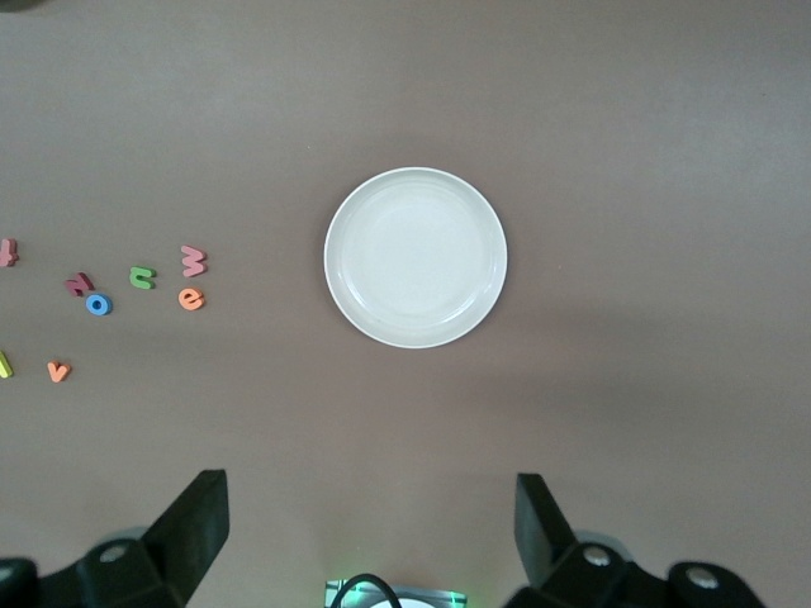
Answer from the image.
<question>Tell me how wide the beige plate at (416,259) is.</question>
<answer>Around 199 mm, I'd say.</answer>
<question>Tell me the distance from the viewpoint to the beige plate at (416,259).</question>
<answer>Estimated at 552 mm.</answer>
